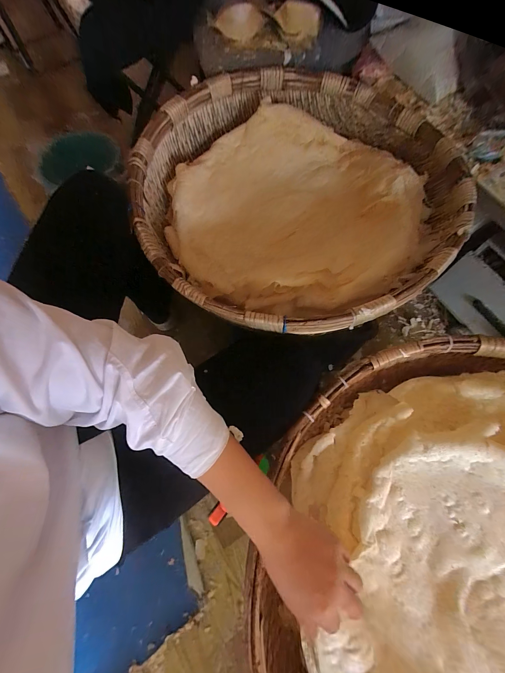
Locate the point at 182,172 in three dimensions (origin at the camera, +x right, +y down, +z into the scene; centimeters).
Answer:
(-17.1, -39.7, 65.6)

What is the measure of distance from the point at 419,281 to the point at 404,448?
26.9cm

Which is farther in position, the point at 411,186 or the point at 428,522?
the point at 411,186

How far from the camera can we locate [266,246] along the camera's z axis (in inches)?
26.21

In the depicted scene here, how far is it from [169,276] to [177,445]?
0.319 metres

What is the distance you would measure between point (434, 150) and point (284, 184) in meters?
0.352

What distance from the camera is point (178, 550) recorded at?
732 mm

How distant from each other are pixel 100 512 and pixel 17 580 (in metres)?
0.172

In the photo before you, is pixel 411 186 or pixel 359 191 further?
pixel 359 191

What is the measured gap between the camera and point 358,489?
43.1 centimetres

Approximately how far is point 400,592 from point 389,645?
60 millimetres

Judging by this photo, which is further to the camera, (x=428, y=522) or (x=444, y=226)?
(x=444, y=226)

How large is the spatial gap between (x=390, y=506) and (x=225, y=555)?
53.0 cm

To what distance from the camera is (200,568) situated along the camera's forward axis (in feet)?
2.322

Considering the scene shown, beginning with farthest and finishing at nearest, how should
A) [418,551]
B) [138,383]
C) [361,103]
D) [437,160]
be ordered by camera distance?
1. [361,103]
2. [437,160]
3. [418,551]
4. [138,383]

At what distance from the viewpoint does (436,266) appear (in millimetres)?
451

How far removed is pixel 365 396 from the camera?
1.662ft

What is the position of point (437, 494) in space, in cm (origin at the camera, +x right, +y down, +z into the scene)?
(27.9, 23.8, 40.8)

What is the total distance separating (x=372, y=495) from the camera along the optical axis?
406mm

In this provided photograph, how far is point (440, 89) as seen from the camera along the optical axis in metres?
0.653

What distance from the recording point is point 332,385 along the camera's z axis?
438 millimetres

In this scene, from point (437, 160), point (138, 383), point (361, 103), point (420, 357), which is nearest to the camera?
point (138, 383)

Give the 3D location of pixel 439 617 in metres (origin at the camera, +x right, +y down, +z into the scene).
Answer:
(0.256, 0.385, 0.370)
